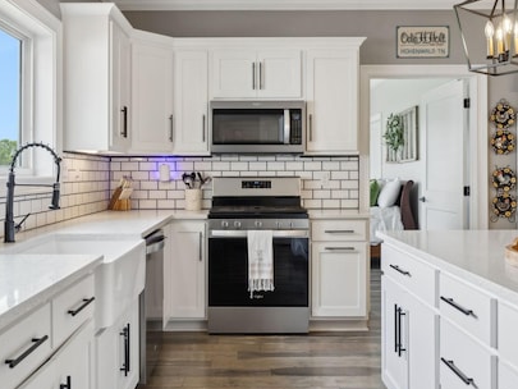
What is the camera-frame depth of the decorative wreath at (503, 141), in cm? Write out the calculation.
Edges: (503, 128), (503, 154)
Actual span parallel to the image plane ~ 21.8 cm
Span in pixels = 154 - 128 = 26 px
Focal length ~ 470 px
Distance from the camera = focal length * actual span / span in pixels = 470 * 21.8 / 26 = 394.1 cm
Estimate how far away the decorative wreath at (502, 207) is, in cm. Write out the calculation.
Edges: (504, 191), (504, 218)
Actual span parallel to the image plane ~ 22.9 cm
Span in pixels = 218 - 191 = 27 px
Distance from the camera = focal length * actual span / span in pixels = 470 * 22.9 / 27 = 398.6 cm
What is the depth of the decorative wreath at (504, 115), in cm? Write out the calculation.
Edges: (503, 99), (503, 128)
Actual span parallel to the image plane ~ 23.8 cm
Span in pixels = 128 - 99 = 29 px
Distance from the camera = focal length * actual span / span in pixels = 470 * 23.8 / 29 = 385.7 cm
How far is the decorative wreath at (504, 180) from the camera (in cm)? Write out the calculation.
Edges: (491, 179), (517, 179)
Actual span parallel to the image plane ~ 21.3 cm
Span in pixels = 517 - 491 = 26 px
Distance from the camera = focal length * actual span / span in pixels = 470 * 21.3 / 26 = 385.0 cm
